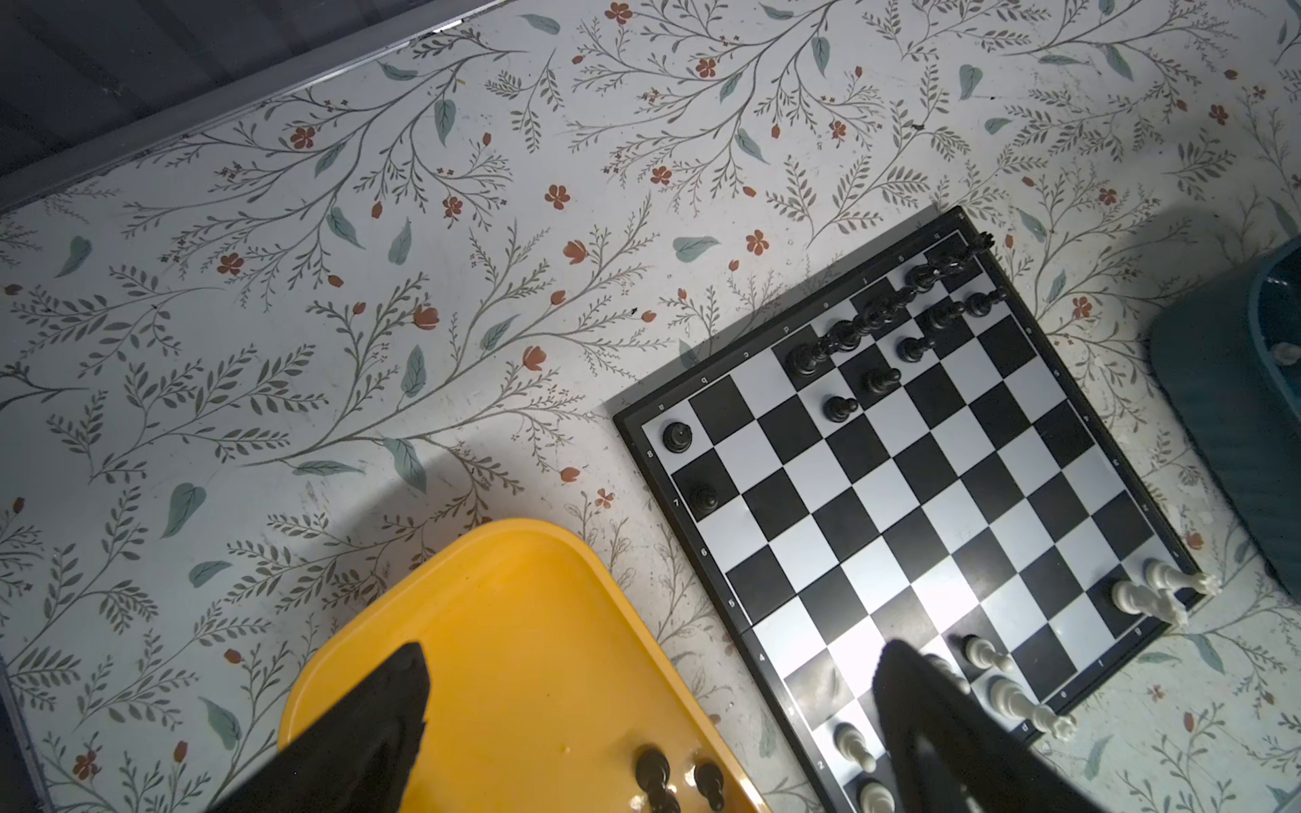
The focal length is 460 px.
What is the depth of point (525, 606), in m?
0.27
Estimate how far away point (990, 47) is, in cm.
36.0
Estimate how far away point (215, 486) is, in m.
0.27
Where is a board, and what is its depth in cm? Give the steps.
Position in the image: (916, 492)
Edge pixels: (731, 633), (1093, 411)
Size in the image = √((1093 - 731)² + (633 - 411)²) = 425 px
Physical size ≈ 27.9 cm
Distance from the camera = focal length · physical size / size in the image = 460 · 27.9 / 425 = 30.2 cm
